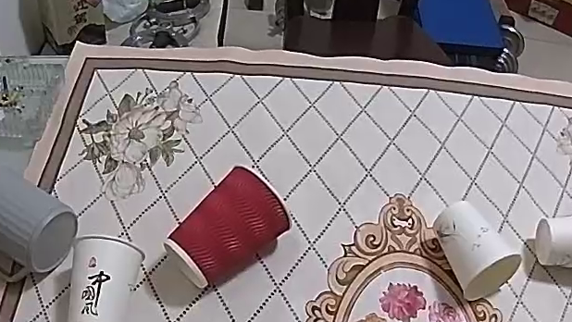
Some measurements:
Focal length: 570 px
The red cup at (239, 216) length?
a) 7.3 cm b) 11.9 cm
b)
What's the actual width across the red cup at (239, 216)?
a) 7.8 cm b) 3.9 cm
a)
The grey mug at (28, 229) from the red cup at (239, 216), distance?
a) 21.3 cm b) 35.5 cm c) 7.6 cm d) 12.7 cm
a)
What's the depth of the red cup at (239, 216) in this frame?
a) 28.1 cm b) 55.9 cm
b)
